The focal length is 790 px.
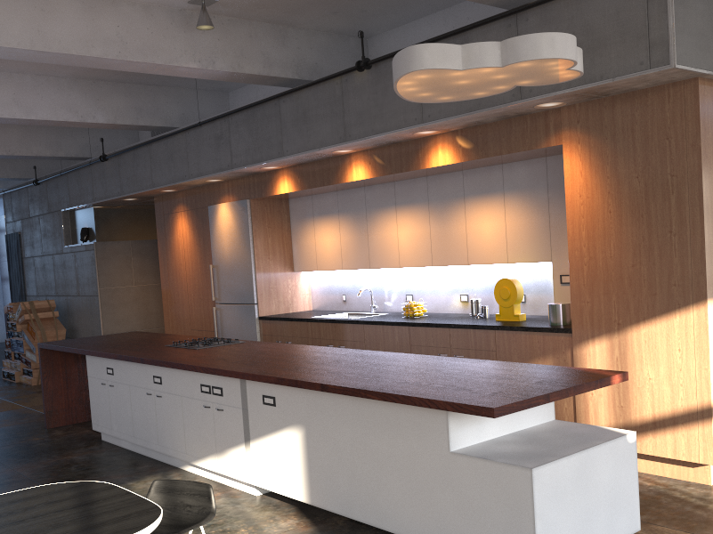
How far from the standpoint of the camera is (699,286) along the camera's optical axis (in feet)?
16.9

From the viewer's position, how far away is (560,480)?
3.79 m

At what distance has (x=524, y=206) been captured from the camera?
6925 mm

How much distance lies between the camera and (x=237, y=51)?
743 centimetres

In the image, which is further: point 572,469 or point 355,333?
point 355,333

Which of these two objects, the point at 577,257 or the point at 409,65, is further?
the point at 577,257

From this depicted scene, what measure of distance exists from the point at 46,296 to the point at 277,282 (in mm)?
6104

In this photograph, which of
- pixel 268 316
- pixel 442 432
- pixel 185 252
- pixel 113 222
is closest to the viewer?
pixel 442 432

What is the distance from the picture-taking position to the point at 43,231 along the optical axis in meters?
13.7

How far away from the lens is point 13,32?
619 centimetres

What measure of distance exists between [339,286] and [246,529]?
4.66 meters

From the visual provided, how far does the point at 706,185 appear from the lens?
16.8 feet

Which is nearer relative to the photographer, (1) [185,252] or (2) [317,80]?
(2) [317,80]

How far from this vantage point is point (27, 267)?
1451 cm

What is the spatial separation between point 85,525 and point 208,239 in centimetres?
796

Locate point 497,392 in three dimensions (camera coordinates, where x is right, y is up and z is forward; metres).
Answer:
(0.73, -0.65, 4.05)

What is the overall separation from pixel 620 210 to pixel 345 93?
2755mm

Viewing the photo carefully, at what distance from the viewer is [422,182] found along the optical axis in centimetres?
790

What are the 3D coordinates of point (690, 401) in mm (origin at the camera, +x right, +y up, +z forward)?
(2256, -910, 5232)

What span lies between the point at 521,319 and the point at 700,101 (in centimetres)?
240

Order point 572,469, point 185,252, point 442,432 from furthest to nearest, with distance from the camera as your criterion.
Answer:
point 185,252 > point 442,432 > point 572,469

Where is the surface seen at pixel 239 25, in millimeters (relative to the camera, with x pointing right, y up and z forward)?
(-1091, 2240, 7449)

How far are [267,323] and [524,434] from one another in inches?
211
